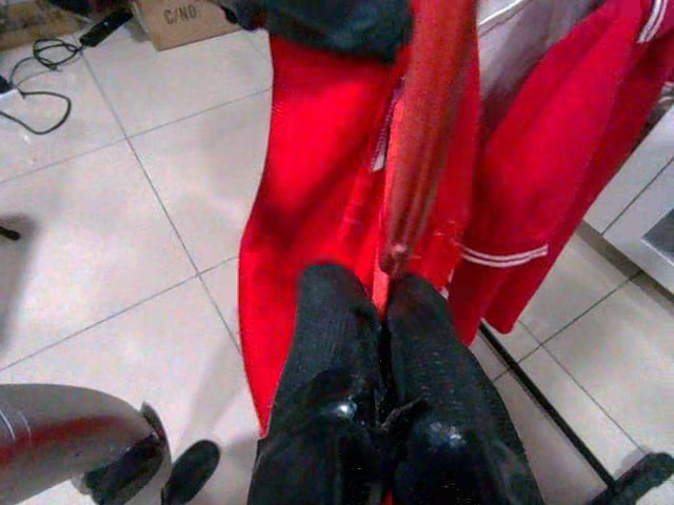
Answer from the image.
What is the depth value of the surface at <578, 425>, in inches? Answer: 33.1in
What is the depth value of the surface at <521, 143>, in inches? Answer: 11.2in
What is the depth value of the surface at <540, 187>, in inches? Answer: 11.2in
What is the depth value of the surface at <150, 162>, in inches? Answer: 47.7in
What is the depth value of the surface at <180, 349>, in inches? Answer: 34.9in
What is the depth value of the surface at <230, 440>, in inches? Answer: 31.0in
